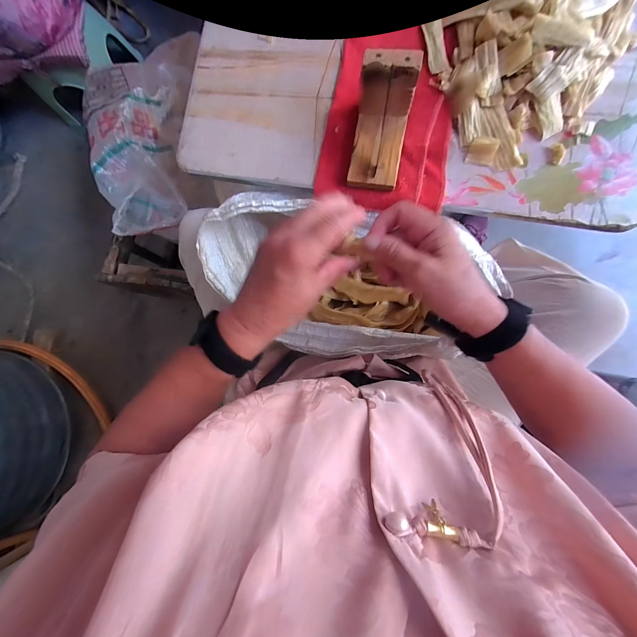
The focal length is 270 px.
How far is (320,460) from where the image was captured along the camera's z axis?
0.174 metres

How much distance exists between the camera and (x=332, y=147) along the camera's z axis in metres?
0.358

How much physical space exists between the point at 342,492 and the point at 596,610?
0.418 feet

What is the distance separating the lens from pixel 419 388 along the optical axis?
24.4 cm

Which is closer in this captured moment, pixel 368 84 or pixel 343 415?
pixel 343 415

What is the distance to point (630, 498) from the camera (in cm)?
19.1

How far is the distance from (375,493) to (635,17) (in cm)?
58.8

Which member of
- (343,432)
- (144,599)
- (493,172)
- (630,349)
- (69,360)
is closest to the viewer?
(144,599)

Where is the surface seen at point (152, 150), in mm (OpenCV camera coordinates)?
(-333, -337, 547)

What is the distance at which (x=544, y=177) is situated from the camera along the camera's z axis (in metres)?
0.328

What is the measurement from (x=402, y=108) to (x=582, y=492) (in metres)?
0.385

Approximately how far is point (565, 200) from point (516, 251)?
0.785 feet

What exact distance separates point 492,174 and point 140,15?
130.6 centimetres

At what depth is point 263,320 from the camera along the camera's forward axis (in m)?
0.233

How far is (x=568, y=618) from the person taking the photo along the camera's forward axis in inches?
4.79

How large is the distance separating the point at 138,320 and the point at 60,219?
1.640 ft

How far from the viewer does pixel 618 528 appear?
6.44 inches

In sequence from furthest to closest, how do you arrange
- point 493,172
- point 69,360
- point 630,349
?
point 69,360 > point 630,349 > point 493,172

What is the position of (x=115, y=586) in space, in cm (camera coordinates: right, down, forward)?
(-8.2, 10.8, 11.0)

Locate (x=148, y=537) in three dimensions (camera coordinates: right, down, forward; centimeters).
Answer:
(-7.8, 10.1, 12.5)

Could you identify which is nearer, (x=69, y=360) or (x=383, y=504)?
(x=383, y=504)

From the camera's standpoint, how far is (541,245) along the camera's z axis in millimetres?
739

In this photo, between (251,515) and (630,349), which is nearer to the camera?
(251,515)
